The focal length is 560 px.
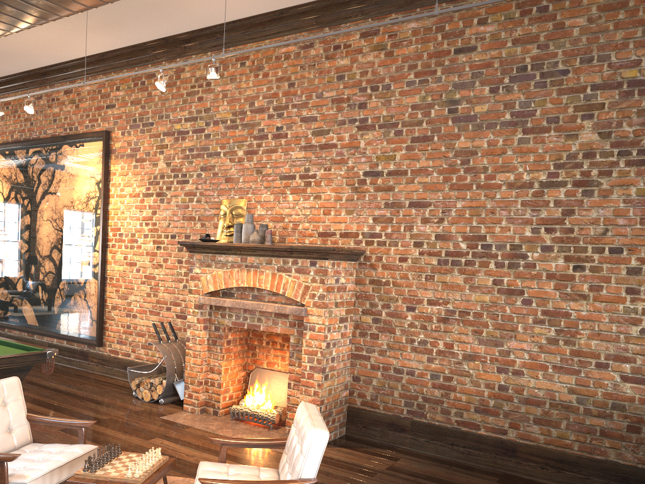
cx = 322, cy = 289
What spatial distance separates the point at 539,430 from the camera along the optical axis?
475 cm

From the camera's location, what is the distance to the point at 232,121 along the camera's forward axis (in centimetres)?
654

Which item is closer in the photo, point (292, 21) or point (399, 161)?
point (399, 161)

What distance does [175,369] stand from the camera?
23.2 feet

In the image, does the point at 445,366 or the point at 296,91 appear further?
the point at 296,91

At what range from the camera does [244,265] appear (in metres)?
5.76

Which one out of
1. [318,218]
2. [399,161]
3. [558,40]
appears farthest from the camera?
[318,218]

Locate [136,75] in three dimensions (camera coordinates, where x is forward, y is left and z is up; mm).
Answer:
(7420, 2472, 2839)

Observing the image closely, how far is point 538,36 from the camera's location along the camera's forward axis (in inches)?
185

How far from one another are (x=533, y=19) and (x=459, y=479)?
12.9ft

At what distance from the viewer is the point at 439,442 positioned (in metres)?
5.22

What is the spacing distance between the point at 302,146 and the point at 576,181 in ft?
9.17

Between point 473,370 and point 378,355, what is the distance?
0.95 meters

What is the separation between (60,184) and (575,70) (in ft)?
23.0

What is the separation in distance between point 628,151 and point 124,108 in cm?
615

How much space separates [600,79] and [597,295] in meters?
1.73

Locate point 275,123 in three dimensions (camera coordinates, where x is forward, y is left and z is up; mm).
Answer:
(6200, 521, 1841)

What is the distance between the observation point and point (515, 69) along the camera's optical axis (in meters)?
4.82

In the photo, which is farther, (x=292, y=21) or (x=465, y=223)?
(x=292, y=21)

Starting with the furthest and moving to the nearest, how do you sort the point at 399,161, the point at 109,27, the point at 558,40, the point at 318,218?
the point at 109,27 > the point at 318,218 > the point at 399,161 > the point at 558,40

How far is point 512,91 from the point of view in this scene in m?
4.83

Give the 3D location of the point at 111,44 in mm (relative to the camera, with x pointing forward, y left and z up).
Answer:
(7181, 2709, 3152)

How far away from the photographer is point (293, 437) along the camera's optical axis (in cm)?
341
